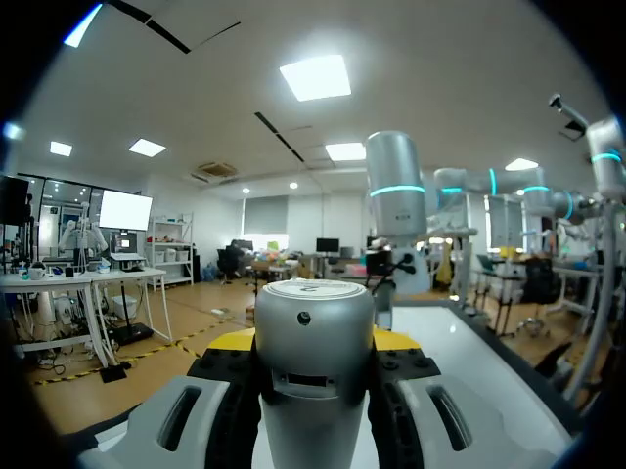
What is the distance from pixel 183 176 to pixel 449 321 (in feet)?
17.32

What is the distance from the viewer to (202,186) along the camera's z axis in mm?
4692

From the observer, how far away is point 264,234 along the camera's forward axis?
17.839 ft

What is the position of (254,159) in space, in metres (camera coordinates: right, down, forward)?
(-1.203, -1.568, 3.620)

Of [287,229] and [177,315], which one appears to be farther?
[287,229]

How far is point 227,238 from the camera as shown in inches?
212.39

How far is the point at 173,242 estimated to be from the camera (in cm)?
382.4

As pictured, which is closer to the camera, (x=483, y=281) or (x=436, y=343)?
(x=436, y=343)

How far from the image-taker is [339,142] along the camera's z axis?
9.917 ft

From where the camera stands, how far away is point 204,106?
72.19 inches

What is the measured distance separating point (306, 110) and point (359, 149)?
1.32 meters

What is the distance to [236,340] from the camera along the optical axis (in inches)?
3.29

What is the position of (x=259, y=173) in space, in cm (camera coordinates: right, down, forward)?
(-131.1, -154.3, 438.0)

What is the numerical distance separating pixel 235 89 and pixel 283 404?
2.48m

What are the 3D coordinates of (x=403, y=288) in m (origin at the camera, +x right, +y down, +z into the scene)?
(0.136, 0.075, 0.304)

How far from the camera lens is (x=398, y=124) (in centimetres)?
235.1

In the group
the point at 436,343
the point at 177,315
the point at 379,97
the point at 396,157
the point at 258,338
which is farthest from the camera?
the point at 177,315

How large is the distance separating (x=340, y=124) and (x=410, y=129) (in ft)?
3.30

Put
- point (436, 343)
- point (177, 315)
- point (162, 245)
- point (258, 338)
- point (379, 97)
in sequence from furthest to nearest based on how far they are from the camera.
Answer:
point (162, 245) → point (177, 315) → point (379, 97) → point (436, 343) → point (258, 338)

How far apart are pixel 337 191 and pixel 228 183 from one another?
2.74 m

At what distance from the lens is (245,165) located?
3.87m

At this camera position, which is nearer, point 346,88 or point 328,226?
point 346,88

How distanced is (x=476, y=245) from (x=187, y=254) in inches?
277.38
